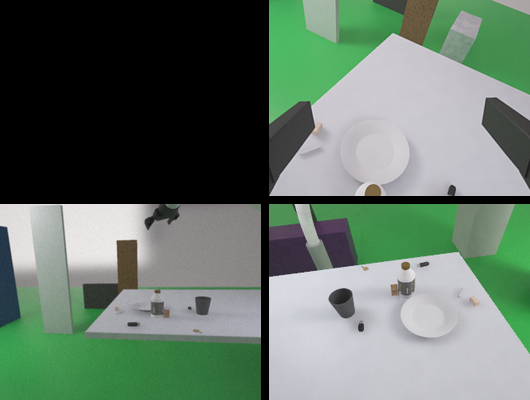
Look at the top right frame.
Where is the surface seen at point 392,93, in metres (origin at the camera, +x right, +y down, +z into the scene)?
(-0.026, -0.016, 0.714)

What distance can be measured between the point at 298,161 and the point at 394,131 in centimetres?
26.8

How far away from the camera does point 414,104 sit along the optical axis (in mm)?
705

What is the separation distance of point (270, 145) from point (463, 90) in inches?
32.08

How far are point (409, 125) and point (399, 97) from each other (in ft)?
0.41

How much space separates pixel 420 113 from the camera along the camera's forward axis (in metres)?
0.68

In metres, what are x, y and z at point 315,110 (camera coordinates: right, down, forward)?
(-0.261, 0.039, 0.595)

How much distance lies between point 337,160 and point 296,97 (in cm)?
100.5

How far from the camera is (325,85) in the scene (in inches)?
57.45

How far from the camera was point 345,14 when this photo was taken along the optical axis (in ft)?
7.31

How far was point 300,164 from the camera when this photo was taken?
0.49 m

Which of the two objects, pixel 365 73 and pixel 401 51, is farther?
pixel 401 51

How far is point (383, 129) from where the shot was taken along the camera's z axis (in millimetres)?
593

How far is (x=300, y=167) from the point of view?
18.93 inches

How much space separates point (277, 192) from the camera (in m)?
0.44

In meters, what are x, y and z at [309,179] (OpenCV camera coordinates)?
(-0.218, 0.196, 0.470)

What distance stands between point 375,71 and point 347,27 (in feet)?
4.94

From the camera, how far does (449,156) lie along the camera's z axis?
23.51 inches

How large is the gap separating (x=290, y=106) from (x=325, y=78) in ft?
1.15
